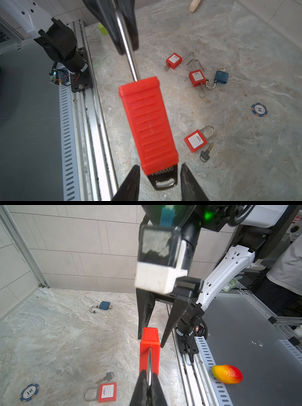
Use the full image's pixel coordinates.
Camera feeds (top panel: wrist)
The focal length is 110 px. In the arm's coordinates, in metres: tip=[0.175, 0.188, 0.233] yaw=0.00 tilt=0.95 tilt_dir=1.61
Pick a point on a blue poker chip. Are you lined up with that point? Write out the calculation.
Blue poker chip: at (259, 109)
Where the gripper would land if it went straight down: (156, 172)
Offset right in the image: about 0.290 m
Offset up in the image: about 0.145 m
Image right, in the arm's axes = (cos(yaw), sin(yaw)) = (cos(0.00), sin(0.00)) = (1.000, 0.000)
Image up, in the arm's axes = (-sin(yaw), cos(yaw)) = (0.000, 1.000)
Move = offset right * image right + offset up * image up = 0.290 * (1.000, 0.000) + 0.145 * (0.000, 1.000) = (0.290, 0.145) m
Target = tip + move = (0.175, 0.188) + (0.290, 0.145) = (0.465, 0.333) m
Distance to move = sqrt(0.290^2 + 0.145^2) = 0.324 m
Lined up (within 0.02 m)? 0.324 >= 0.02, so no
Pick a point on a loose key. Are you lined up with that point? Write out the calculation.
Loose key: at (205, 155)
Where the gripper would land if it went straight down: (156, 172)
Offset right in the image: about 0.116 m
Offset up in the image: about 0.032 m
Image right, in the arm's axes = (cos(yaw), sin(yaw)) = (cos(0.00), sin(0.00)) = (1.000, 0.000)
Image up, in the arm's axes = (-sin(yaw), cos(yaw)) = (0.000, 1.000)
Move = offset right * image right + offset up * image up = 0.116 * (1.000, 0.000) + 0.032 * (0.000, 1.000) = (0.116, 0.032) m
Target = tip + move = (0.175, 0.188) + (0.116, 0.032) = (0.291, 0.220) m
Distance to move = sqrt(0.116^2 + 0.032^2) = 0.120 m
Lined up (within 0.02 m)? 0.120 >= 0.02, so no
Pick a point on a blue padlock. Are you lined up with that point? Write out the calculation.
Blue padlock: at (221, 77)
Where the gripper would land if it went straight down: (156, 172)
Offset right in the image: about 0.202 m
Offset up in the image: about 0.246 m
Image right, in the arm's axes = (cos(yaw), sin(yaw)) = (cos(0.00), sin(0.00)) = (1.000, 0.000)
Image up, in the arm's axes = (-sin(yaw), cos(yaw)) = (0.000, 1.000)
Move = offset right * image right + offset up * image up = 0.202 * (1.000, 0.000) + 0.246 * (0.000, 1.000) = (0.202, 0.246) m
Target = tip + move = (0.175, 0.188) + (0.202, 0.246) = (0.377, 0.434) m
Distance to move = sqrt(0.202^2 + 0.246^2) = 0.318 m
Lined up (within 0.02 m)? 0.318 >= 0.02, so no
